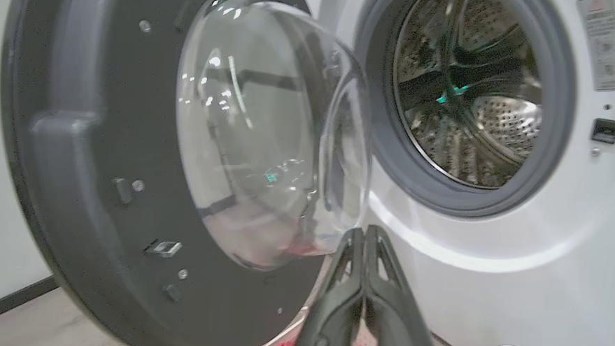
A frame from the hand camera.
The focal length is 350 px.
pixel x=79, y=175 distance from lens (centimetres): 20.0
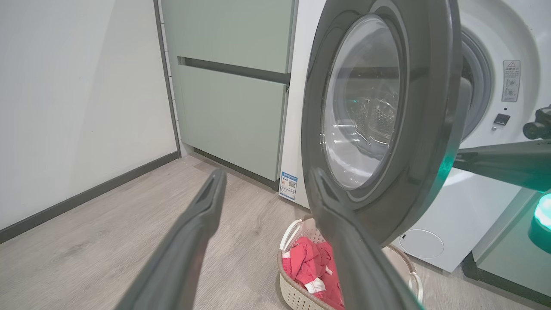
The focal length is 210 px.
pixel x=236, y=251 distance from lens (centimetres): 66.6
